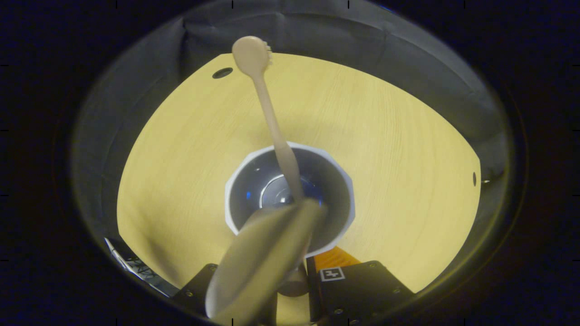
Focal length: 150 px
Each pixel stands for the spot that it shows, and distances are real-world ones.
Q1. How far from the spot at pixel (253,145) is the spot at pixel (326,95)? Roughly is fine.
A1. It comes to 170mm.

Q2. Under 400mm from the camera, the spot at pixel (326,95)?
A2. yes

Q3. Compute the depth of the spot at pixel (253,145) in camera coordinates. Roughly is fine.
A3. It's 204mm away.

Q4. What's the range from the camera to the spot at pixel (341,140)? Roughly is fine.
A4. Around 207mm.

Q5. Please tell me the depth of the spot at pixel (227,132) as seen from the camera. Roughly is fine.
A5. Approximately 211mm.

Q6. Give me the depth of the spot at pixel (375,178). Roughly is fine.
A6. That's 190mm.

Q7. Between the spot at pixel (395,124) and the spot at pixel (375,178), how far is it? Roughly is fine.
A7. ~140mm

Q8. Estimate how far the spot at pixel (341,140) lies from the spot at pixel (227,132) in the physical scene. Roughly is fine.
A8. 177mm

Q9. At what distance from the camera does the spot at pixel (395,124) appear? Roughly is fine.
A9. 219mm.

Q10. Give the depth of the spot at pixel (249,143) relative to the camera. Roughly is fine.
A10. Somewhere near 205mm.

